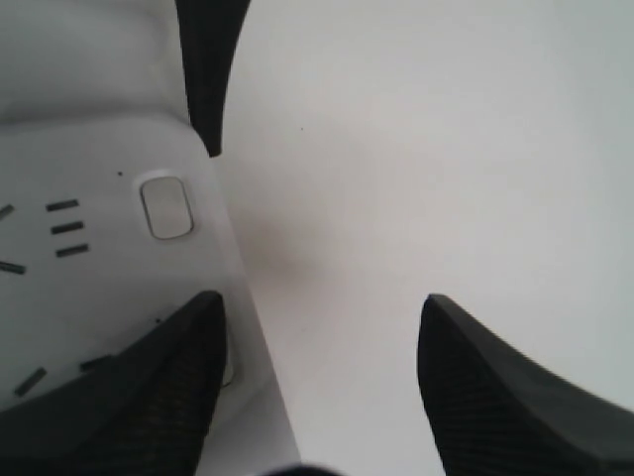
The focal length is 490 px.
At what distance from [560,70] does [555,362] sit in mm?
139

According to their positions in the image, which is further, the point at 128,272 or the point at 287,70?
the point at 287,70

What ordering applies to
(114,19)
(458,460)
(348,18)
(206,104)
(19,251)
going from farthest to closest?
1. (348,18)
2. (114,19)
3. (206,104)
4. (19,251)
5. (458,460)

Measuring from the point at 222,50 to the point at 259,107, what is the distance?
54mm

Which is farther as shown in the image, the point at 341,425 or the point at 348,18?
the point at 348,18

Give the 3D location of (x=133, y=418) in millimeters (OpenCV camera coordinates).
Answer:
(-24, 27, 65)

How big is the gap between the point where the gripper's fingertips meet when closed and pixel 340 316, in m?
0.05

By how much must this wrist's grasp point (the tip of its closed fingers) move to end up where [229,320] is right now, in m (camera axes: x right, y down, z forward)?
(-0.024, -0.007, 0.005)

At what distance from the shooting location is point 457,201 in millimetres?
198

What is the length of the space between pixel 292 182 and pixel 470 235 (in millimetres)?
74

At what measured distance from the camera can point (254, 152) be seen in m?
0.18

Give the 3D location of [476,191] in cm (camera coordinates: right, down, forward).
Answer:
(6.6, -1.0, 20.2)

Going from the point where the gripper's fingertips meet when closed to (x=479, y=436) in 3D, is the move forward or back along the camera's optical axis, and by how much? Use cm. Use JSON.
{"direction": "back", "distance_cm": 3.9}

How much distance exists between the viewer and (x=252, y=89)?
184mm

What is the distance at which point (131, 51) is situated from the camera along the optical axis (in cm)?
17.1

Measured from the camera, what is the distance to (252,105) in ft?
0.60

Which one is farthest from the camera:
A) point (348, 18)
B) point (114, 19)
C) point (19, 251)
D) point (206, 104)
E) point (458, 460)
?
point (348, 18)

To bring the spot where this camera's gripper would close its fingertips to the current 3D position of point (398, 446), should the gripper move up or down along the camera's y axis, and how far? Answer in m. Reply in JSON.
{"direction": "down", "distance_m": 0.042}

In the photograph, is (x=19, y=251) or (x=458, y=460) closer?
(x=458, y=460)

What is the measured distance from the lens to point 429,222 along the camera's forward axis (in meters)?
0.19

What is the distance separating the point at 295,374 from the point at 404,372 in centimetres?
3.9

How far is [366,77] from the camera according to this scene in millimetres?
202

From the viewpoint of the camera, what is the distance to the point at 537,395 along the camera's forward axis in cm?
7.3

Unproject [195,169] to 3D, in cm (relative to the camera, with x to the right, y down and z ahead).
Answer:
(-3.3, -1.3, 13.5)

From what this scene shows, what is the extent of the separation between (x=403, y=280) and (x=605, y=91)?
155mm

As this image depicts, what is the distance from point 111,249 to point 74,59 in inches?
3.14

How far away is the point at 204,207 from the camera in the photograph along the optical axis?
0.433 feet
